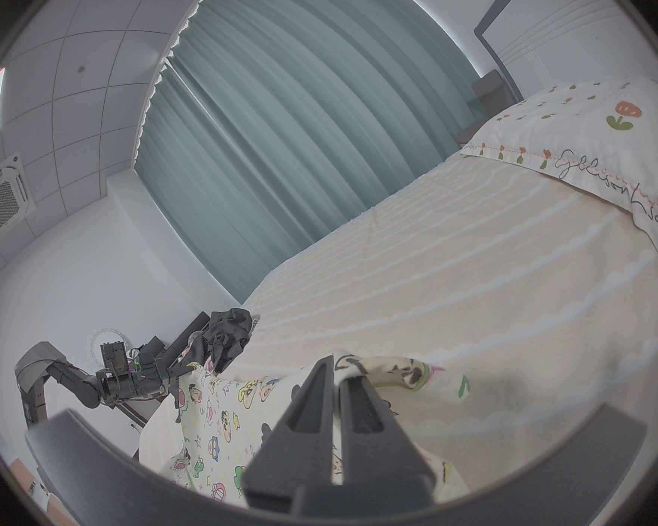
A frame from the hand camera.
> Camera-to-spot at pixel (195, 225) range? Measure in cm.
Close to 197.5 cm.
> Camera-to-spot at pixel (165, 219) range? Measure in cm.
Close to 210.0 cm.
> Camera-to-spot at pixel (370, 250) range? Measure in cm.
Close to 54.3 cm.
